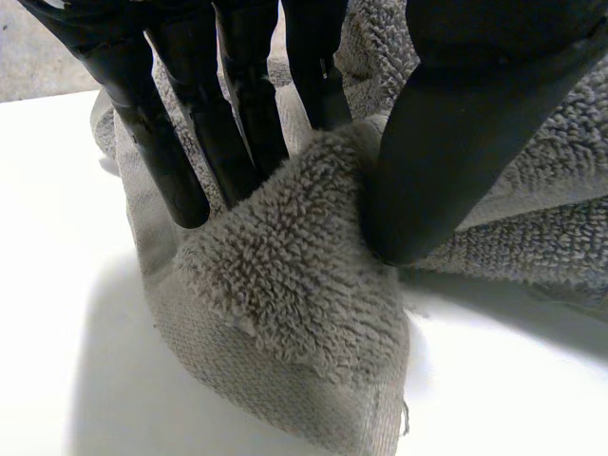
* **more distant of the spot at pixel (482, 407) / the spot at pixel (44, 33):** spot at pixel (44, 33)
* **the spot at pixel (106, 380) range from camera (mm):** 282
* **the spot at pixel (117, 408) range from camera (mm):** 271
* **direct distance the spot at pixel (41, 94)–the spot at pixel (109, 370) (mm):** 528
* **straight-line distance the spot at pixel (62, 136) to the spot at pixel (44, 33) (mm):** 227
